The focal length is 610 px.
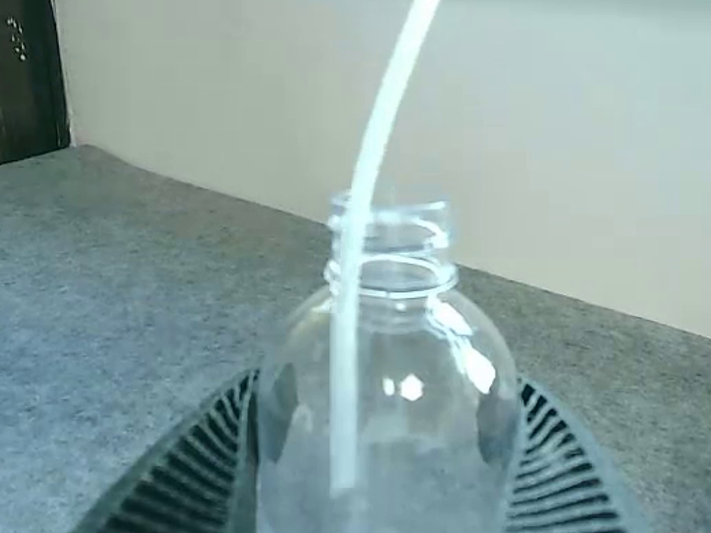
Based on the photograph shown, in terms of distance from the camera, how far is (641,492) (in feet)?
0.928

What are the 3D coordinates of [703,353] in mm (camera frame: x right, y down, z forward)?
(220, 55, 389)

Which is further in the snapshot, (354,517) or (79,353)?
(79,353)

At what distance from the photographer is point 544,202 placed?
0.439 metres

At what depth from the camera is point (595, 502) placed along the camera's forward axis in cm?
8.4

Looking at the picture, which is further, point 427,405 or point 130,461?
point 130,461

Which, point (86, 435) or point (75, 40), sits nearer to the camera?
point (86, 435)

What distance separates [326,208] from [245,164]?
96 millimetres

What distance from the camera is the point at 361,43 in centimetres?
47.6

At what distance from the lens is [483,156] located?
45.3 cm

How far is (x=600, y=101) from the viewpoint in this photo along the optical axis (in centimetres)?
39.6

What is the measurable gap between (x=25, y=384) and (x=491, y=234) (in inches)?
12.68

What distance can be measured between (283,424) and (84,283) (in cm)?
37.5

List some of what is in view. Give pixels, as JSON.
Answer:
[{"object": "clear bottle", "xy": [386, 438]}]

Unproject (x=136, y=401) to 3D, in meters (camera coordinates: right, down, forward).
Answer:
(-0.114, 0.070, 0.324)

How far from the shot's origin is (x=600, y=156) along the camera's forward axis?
408 mm

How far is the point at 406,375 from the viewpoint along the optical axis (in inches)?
3.62

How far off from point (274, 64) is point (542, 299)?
11.62 inches
